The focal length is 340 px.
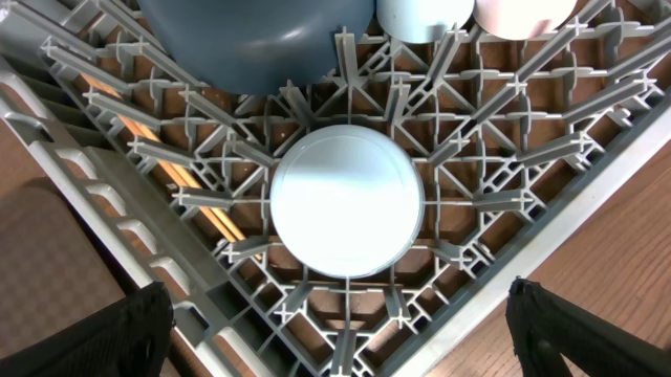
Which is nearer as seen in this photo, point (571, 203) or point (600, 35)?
point (571, 203)

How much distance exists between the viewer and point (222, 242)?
30.1cm

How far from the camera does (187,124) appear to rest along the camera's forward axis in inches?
12.27

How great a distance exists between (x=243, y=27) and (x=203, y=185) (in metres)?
0.152

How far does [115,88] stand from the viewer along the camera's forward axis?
0.321 m

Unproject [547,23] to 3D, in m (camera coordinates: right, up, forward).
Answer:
(0.160, 0.121, 0.250)

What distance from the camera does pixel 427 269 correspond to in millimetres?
300

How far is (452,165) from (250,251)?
18.6 centimetres

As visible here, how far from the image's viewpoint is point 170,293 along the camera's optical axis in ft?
0.773

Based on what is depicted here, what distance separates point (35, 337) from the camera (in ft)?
1.099

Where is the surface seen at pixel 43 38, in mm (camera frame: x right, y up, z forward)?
(-291, 150, 340)

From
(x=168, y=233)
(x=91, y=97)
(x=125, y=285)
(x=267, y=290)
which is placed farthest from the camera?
(x=125, y=285)

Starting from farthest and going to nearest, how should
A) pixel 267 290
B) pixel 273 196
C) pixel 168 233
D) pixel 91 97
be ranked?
pixel 267 290, pixel 168 233, pixel 91 97, pixel 273 196

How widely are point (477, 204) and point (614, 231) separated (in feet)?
0.409

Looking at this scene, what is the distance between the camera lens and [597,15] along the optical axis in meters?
0.292

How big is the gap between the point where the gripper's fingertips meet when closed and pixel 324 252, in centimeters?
13.0

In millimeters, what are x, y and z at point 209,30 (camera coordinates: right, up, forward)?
(-82, 105, 226)

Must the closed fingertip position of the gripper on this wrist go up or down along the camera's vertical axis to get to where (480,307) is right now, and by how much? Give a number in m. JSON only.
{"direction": "down", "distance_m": 0.060}

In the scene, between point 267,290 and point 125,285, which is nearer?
point 267,290

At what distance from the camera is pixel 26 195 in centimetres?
34.6

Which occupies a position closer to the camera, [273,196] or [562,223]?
[273,196]

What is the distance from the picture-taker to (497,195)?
0.850 ft

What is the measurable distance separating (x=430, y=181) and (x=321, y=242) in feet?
0.412

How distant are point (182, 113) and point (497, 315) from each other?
345 mm

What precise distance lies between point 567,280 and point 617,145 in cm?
11.9

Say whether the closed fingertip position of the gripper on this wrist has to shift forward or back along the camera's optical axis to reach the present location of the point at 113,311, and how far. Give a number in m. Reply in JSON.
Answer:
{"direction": "back", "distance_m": 0.019}

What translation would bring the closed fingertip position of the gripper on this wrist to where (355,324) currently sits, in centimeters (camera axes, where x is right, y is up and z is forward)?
(2.1, -8.7, 20.7)
